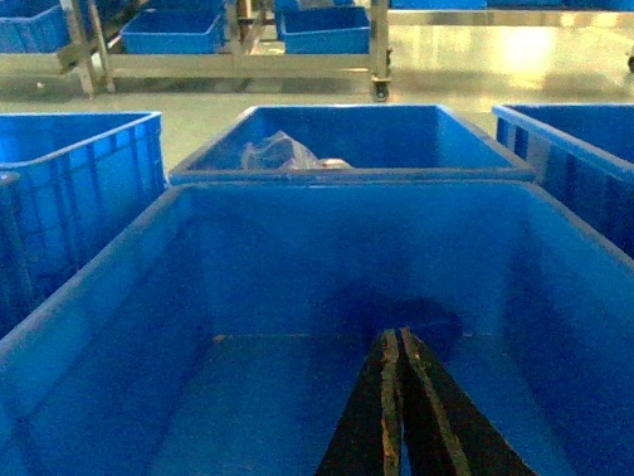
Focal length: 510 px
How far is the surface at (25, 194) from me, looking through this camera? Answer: 54 centimetres
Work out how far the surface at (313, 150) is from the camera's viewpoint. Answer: 92 centimetres
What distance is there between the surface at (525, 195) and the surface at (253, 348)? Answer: 28 centimetres
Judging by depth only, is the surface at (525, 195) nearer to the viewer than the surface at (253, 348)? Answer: yes
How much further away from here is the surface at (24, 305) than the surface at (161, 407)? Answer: 14 centimetres
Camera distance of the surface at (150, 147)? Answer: 87 centimetres
